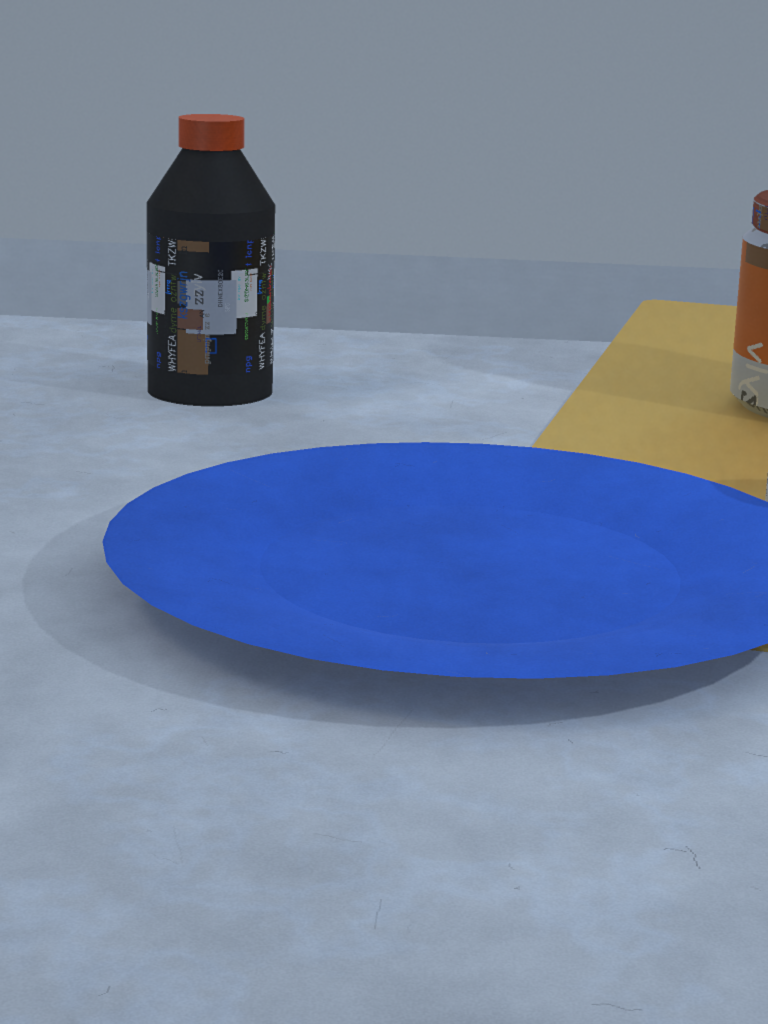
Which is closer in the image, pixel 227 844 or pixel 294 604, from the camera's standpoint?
pixel 227 844

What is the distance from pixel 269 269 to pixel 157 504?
0.23 metres

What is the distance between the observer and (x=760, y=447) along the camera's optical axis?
88.4 cm

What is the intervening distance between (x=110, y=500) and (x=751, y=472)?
26.8cm

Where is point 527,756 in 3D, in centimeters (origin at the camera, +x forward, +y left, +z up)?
(56.7, -4.0, -6.9)

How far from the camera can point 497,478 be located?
790 millimetres

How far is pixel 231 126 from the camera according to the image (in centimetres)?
90.7

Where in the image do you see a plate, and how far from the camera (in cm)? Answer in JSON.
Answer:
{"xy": [454, 559], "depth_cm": 71.3}

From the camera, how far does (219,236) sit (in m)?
0.90

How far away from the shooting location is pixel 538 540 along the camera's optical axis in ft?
2.42

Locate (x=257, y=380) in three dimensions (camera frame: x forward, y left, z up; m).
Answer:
(0.935, 0.059, 0.061)

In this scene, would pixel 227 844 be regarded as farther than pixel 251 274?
No

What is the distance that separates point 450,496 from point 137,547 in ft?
0.47

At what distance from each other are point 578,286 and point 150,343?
4.24 metres

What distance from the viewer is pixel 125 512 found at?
2.362ft

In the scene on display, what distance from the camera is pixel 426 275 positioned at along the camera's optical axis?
17.010ft

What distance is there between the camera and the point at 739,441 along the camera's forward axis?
2.928ft

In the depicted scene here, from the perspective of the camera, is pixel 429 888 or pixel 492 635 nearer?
pixel 429 888
